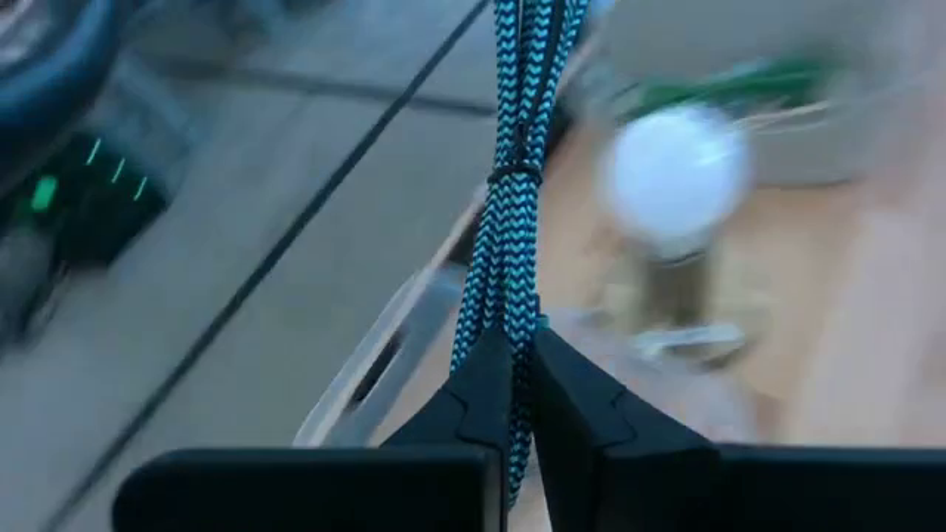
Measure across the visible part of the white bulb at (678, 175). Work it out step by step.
True size ≈ 6.0 cm
Edges: (620, 130), (727, 213)
Size in pixels = √((727 - 620)² + (213 - 130)²) = 135 px
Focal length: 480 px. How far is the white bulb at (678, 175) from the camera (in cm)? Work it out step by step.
Distance from the camera = focal length · true size / size in pixels = 480 · 6.0 / 135 = 21.3 cm
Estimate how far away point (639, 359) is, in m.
0.296
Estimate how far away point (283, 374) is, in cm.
148.8
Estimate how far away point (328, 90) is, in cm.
234.8
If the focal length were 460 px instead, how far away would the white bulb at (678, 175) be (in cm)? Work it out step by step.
Distance from the camera = focal length · true size / size in pixels = 460 · 6.0 / 135 = 20.4 cm
